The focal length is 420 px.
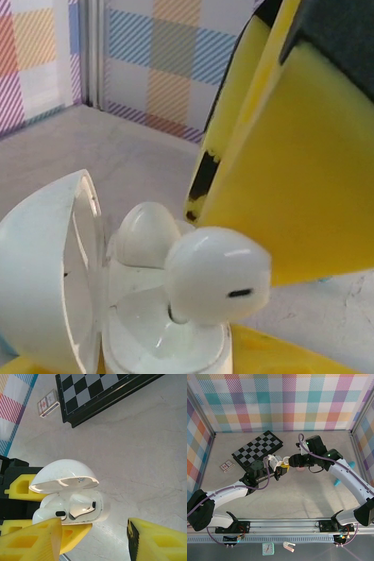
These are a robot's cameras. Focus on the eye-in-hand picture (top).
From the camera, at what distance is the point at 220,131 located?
0.382ft

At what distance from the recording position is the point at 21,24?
64.0 cm

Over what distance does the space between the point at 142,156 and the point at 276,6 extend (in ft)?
1.730

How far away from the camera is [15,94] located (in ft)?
2.212

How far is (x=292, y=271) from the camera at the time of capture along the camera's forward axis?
0.065 meters

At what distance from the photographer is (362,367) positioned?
36.8 centimetres

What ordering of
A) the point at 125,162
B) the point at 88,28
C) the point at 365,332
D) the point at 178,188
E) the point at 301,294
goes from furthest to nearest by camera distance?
the point at 88,28
the point at 125,162
the point at 178,188
the point at 301,294
the point at 365,332

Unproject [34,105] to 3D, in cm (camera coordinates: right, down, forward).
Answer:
(-26.7, -14.2, 72.0)

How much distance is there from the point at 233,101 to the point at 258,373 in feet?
0.241

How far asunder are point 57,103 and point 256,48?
716 millimetres

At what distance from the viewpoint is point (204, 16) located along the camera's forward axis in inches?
26.61

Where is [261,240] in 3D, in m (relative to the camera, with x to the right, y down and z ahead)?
(0.011, 0.008, 0.064)

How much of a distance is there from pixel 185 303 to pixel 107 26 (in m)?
0.786

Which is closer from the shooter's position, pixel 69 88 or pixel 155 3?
pixel 155 3

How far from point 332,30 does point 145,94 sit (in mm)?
771

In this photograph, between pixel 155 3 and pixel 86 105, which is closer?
pixel 155 3

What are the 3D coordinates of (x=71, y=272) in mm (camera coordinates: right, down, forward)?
(-18, 13, 65)

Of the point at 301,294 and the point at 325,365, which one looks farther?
the point at 301,294

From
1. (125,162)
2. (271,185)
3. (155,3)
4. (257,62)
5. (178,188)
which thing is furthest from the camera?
(155,3)

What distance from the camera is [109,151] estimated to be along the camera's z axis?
0.639 m

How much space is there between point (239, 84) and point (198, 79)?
2.077ft

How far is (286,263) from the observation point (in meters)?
0.065

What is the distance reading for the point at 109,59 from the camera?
0.797 metres
